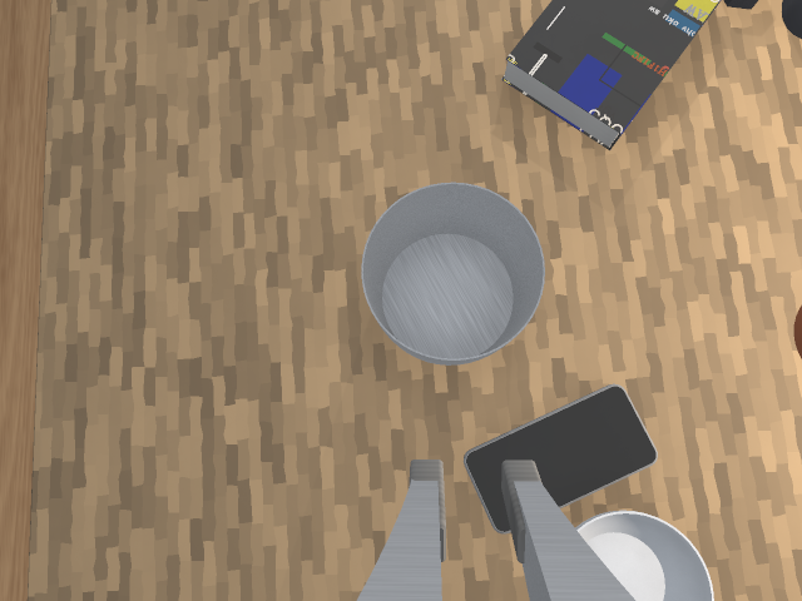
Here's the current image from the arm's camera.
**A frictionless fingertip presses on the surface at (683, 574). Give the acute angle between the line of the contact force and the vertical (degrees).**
50 degrees

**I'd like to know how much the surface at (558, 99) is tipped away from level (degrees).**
89 degrees

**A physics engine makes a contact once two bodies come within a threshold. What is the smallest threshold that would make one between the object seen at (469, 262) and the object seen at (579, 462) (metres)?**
0.065m

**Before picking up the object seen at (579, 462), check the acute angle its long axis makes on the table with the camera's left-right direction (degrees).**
24 degrees

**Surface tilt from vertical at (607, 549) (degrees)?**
90 degrees

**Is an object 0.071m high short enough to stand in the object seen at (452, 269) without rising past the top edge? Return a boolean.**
True

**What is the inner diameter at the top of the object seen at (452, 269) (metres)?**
0.126m

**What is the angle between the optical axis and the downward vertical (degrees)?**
11 degrees

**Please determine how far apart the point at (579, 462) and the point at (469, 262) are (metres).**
0.190m

